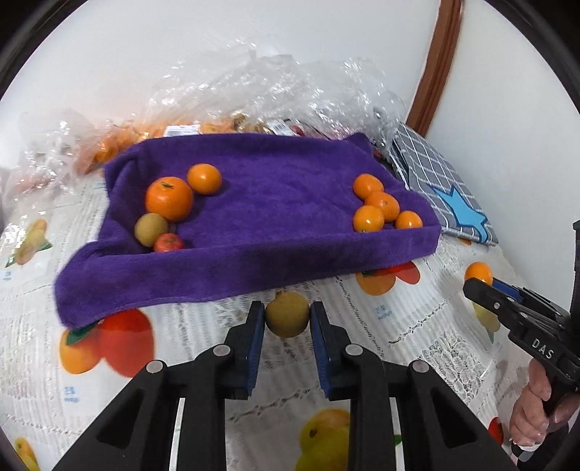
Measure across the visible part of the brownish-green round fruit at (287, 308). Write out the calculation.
Physical span ≈ 2.5 cm
Edges: (287, 291), (287, 338)
Apparent span = 338 - 291 = 47 px
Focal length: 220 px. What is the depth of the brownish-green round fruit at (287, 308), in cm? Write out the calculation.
Distance = focal length * physical span / apparent span = 220 * 2.5 / 47 = 11.7 cm
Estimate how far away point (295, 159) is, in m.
0.306
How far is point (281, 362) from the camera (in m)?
0.128
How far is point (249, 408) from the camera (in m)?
0.103
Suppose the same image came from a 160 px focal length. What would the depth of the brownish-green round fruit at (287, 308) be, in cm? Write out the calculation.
Distance = focal length * physical span / apparent span = 160 * 2.5 / 47 = 8.5 cm
